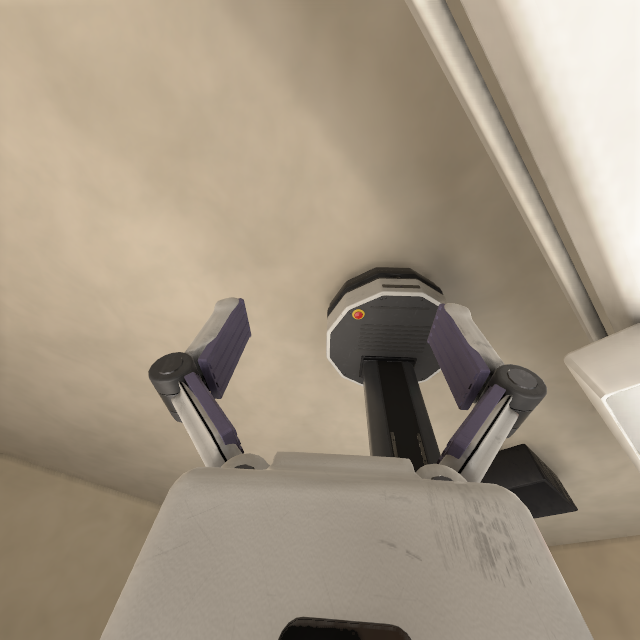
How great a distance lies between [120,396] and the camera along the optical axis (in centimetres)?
187.2

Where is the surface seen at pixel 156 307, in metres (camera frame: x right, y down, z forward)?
(-0.865, -0.066, 1.363)

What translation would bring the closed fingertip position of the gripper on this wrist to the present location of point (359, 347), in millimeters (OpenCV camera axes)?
(159, 118, 969)

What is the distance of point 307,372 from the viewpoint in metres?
1.597

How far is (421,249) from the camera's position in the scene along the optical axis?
3.583 feet

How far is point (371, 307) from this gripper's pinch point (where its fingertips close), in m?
0.863

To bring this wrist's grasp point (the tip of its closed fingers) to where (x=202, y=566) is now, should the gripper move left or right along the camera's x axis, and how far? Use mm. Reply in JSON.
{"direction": "left", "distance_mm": 28}

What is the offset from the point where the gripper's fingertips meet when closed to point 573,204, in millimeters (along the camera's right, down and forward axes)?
(182, -87, 59)

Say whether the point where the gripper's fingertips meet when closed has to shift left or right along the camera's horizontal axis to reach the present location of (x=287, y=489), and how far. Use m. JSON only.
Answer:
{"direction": "left", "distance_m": 0.016}

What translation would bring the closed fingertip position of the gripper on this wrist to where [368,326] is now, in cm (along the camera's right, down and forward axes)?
(18.4, 2.7, 89.6)

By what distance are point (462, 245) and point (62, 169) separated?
1.606m

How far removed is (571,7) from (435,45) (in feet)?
0.259

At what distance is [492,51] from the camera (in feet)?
0.527

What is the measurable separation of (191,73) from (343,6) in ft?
1.585

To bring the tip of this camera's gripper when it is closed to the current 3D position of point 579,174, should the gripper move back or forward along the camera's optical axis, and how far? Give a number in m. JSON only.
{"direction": "forward", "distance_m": 0.035}

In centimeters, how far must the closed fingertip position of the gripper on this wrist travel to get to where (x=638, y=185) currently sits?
21.6

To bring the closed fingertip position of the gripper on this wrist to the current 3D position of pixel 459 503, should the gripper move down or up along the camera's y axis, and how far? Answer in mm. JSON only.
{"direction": "down", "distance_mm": 34}

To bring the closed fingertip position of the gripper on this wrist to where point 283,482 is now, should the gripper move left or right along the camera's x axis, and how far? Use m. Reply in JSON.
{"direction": "left", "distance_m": 0.017}

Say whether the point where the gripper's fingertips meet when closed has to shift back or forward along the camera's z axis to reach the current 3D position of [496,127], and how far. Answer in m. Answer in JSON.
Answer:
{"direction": "forward", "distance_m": 0.064}

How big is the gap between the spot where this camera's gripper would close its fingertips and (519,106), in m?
0.193
